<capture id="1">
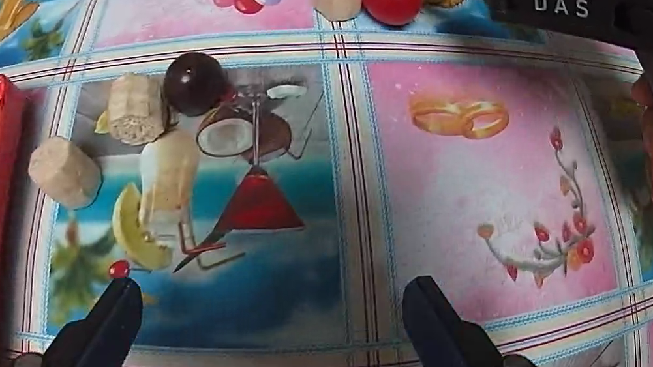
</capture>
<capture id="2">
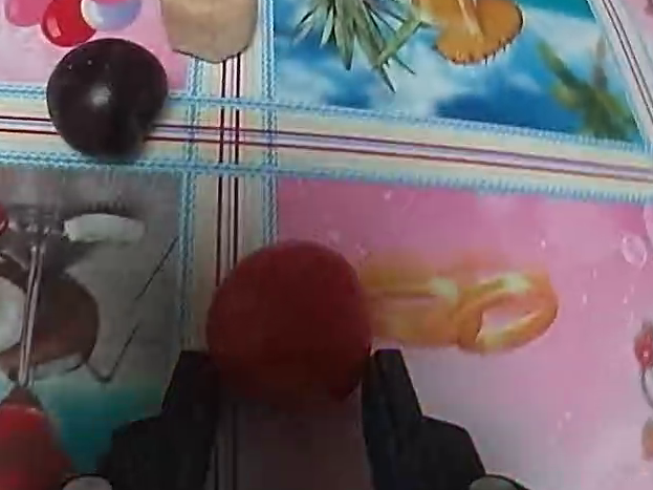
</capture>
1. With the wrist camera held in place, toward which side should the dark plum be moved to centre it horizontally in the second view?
right
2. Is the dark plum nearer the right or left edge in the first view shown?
left
